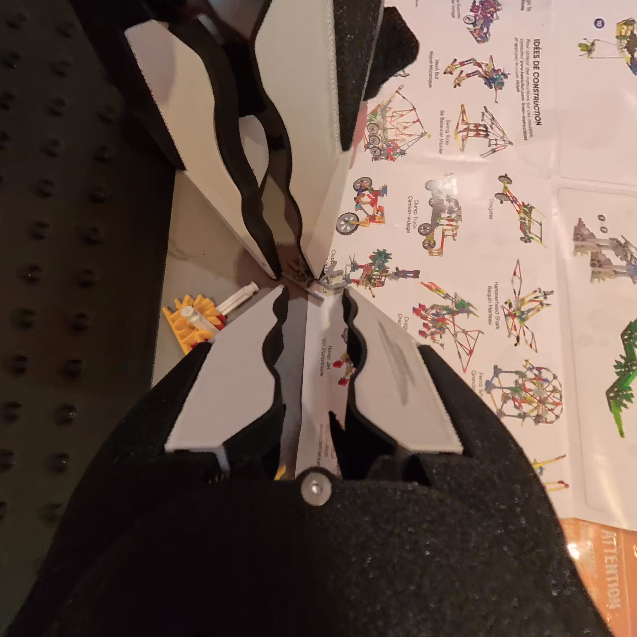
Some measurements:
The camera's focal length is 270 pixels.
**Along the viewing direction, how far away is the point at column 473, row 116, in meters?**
Depth: 0.164 m.

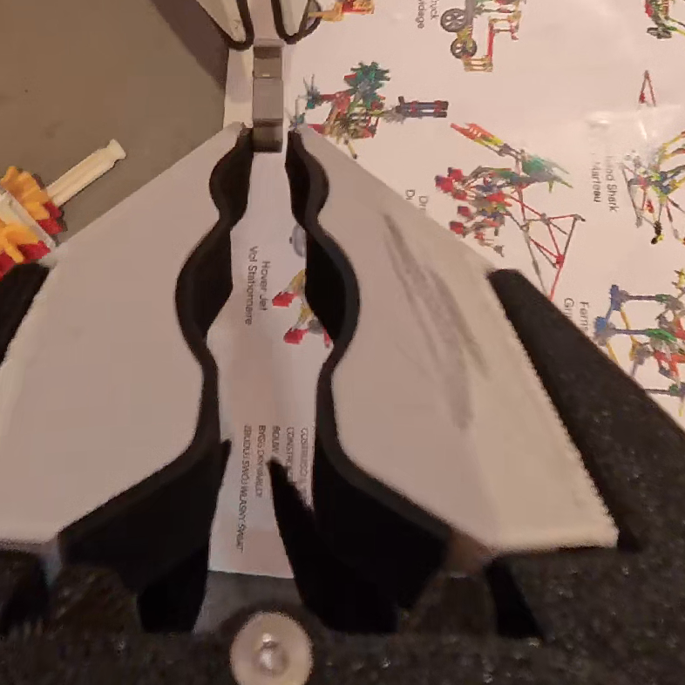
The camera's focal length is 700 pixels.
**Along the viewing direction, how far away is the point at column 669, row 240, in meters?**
Depth: 0.188 m.

